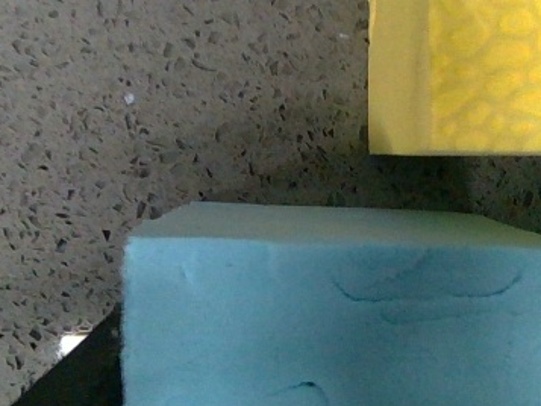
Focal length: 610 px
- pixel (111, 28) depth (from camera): 12.6 cm.
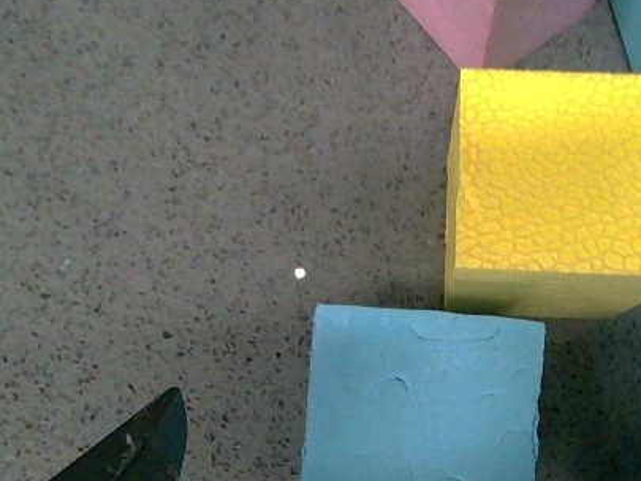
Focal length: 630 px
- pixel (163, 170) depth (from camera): 24.4 cm.
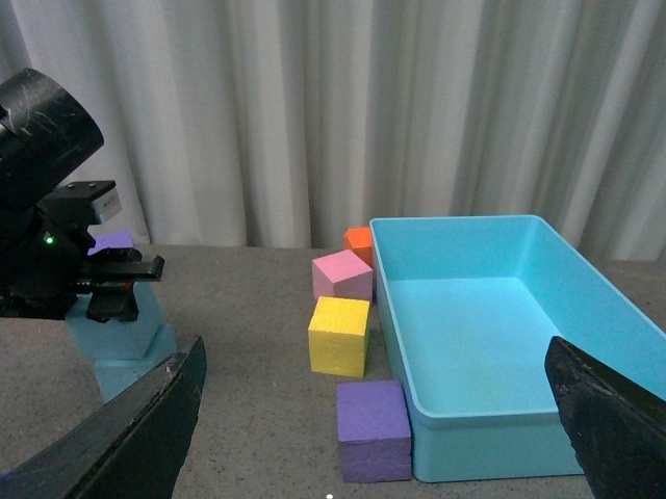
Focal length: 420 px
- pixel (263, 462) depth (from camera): 37.3 cm.
